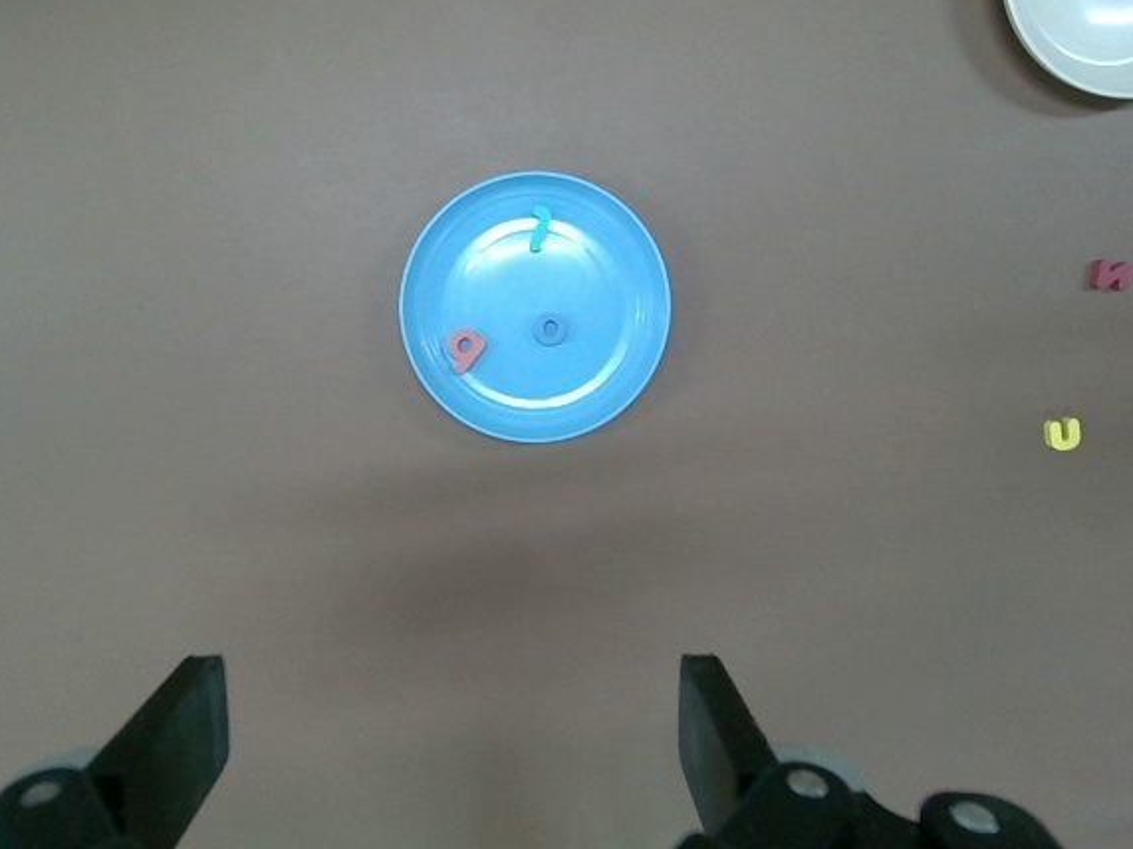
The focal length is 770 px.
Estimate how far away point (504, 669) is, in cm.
62.2
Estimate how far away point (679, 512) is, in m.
0.61
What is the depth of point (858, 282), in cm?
58.5
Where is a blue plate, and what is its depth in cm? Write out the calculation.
Pixel: (534, 284)
Edge pixels: (399, 307), (669, 307)
Apparent span = 669 - 399 = 270 px
Real span: about 19.8 cm
Distance = focal length * real span / apparent span = 770 * 19.8 / 270 = 56.5 cm
